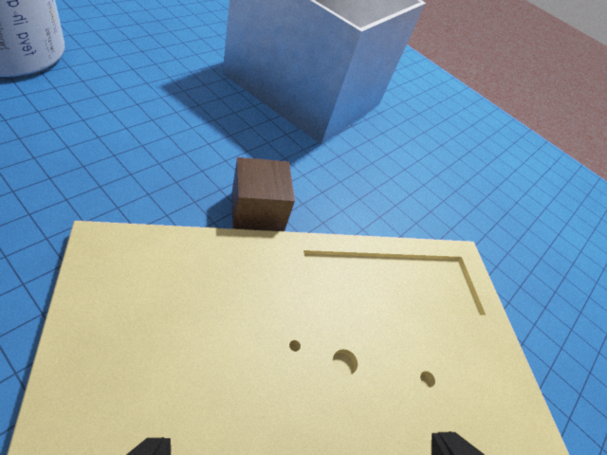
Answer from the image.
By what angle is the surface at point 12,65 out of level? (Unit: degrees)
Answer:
90 degrees
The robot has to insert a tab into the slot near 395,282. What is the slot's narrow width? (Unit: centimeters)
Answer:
3.3 cm
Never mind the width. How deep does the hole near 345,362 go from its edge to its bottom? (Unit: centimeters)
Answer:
0.5 cm
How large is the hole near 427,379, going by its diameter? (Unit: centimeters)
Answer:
0.7 cm
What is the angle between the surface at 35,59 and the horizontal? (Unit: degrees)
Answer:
90 degrees
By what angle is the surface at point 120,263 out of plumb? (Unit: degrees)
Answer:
90 degrees
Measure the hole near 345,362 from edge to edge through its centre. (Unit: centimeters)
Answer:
1.1 cm
